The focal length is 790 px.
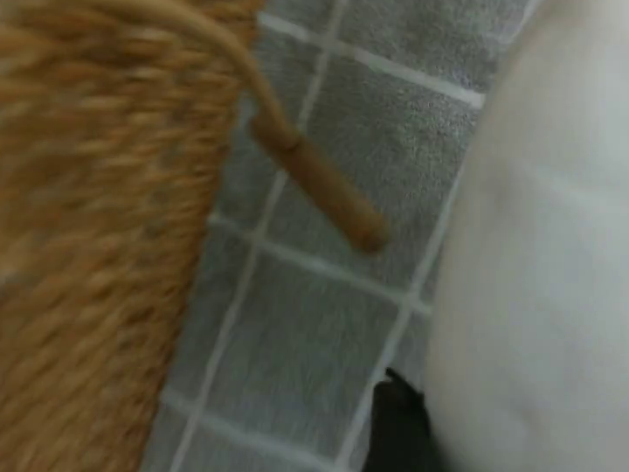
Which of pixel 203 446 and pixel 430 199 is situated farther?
pixel 203 446

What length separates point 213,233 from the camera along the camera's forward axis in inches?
7.15

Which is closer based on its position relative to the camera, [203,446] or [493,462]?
[493,462]

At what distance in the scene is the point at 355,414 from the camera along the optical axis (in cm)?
18.2

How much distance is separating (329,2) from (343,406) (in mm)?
90

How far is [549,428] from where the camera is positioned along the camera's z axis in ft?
0.275

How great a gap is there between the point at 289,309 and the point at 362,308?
0.056 ft

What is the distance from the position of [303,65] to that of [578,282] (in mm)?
102

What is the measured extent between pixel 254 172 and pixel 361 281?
0.034m

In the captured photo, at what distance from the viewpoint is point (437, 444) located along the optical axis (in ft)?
0.311

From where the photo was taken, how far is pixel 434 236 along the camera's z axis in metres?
0.170

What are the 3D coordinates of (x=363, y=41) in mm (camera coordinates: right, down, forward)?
(10, -41, 165)

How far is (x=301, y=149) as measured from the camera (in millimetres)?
172

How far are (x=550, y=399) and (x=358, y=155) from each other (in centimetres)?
9.5

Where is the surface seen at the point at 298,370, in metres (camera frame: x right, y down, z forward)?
(-0.004, 0.031, 0.183)

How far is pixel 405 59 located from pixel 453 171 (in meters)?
0.025

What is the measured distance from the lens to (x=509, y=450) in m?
0.087

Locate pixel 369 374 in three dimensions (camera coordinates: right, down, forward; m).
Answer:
(0.013, 0.032, 0.179)

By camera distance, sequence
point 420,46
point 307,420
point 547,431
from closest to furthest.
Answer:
point 547,431, point 420,46, point 307,420

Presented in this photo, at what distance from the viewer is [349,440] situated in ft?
0.601

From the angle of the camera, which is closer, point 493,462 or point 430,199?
point 493,462

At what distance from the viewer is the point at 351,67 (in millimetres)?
167

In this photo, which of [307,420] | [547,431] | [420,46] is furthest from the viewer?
[307,420]
